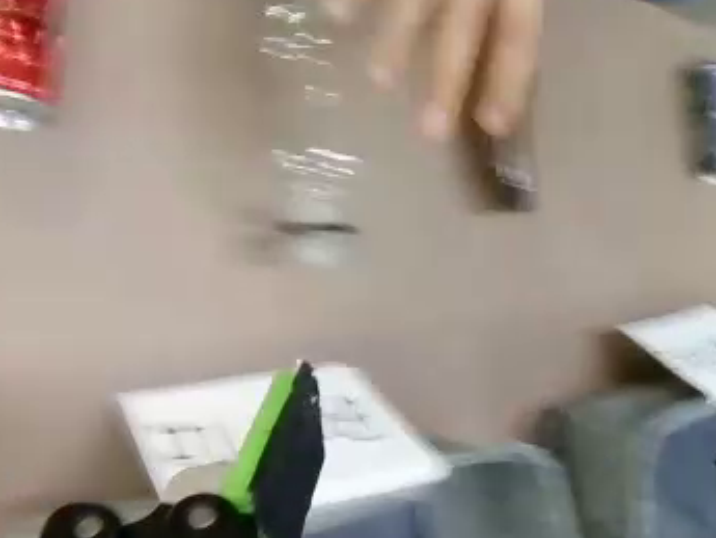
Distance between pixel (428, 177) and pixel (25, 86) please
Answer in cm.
26.3

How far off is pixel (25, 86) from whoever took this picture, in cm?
32.5

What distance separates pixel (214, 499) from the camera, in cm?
11.2

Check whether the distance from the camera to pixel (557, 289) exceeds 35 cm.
Yes.

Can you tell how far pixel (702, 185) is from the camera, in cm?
64.8

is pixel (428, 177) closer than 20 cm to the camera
No.

